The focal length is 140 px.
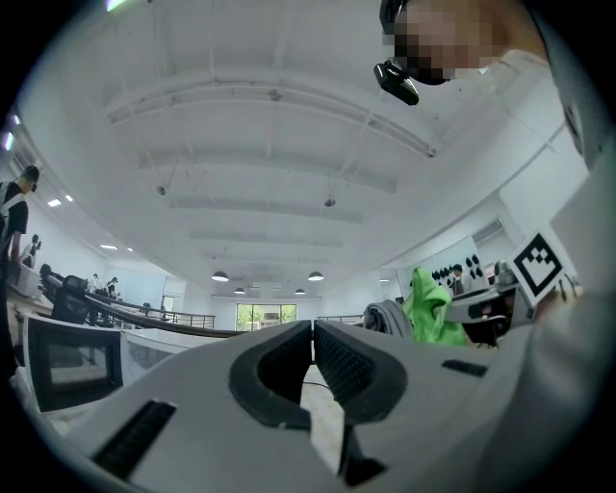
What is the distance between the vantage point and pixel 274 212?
355.8 centimetres

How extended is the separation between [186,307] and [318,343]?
260.42 inches

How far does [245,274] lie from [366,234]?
16.872 ft

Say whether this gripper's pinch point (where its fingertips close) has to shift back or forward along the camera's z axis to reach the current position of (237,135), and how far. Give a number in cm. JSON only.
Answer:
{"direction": "forward", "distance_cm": 174.3}

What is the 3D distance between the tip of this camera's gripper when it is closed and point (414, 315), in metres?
0.206

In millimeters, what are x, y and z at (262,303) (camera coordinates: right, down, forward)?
(-2128, 2620, 6196)

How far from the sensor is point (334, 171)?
104.31 inches

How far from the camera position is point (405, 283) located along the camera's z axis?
436.2cm

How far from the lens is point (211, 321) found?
5.407m

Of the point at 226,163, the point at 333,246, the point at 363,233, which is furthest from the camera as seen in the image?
the point at 333,246

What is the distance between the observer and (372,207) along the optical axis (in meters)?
3.633

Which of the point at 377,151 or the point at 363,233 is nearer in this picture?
the point at 377,151

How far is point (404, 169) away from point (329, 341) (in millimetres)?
3556

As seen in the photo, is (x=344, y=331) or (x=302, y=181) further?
(x=302, y=181)

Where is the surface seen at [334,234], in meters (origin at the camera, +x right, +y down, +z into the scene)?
(0.816, -0.388, 4.547)

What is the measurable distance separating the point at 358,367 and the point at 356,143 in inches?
111.46

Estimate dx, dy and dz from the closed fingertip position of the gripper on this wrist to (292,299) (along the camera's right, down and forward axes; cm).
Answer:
(-79.0, 244.5, 639.9)

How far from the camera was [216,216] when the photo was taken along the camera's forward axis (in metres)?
3.487

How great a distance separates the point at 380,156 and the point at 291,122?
1699 millimetres

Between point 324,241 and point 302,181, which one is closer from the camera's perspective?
point 302,181

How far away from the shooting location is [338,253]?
5505mm

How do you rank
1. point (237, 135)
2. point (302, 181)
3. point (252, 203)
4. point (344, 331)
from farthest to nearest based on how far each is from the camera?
point (252, 203) > point (302, 181) > point (237, 135) > point (344, 331)

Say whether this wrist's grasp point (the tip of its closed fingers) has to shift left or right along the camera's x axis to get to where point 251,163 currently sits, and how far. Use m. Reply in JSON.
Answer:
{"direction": "left", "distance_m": 1.030}

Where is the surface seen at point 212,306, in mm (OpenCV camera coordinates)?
(-4576, 2852, 5831)

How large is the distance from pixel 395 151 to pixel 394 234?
1941 mm

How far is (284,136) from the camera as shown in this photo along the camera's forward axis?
6.506 ft

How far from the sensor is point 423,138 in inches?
66.12
